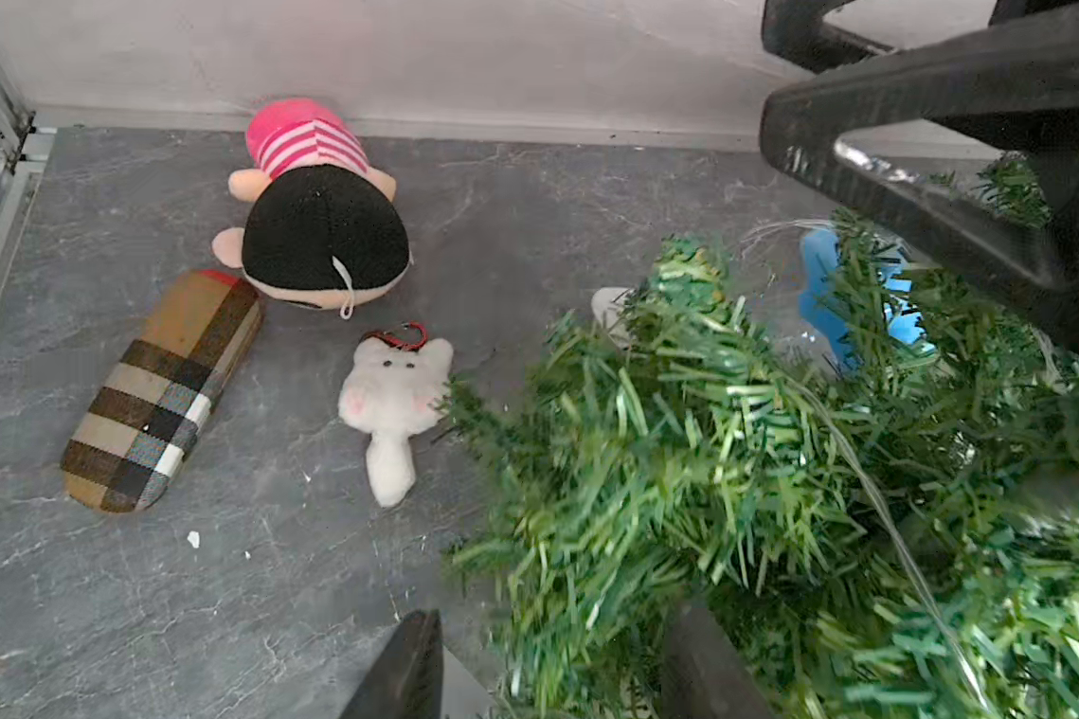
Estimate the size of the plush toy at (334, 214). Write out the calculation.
Actual size ≈ 14.6 cm
Edge pixels: (230, 176), (408, 242)
Apparent size = √((408 - 230)² + (242 - 176)²) = 190 px
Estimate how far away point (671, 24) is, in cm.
58.8
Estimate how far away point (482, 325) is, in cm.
51.1
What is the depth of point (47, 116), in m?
0.557
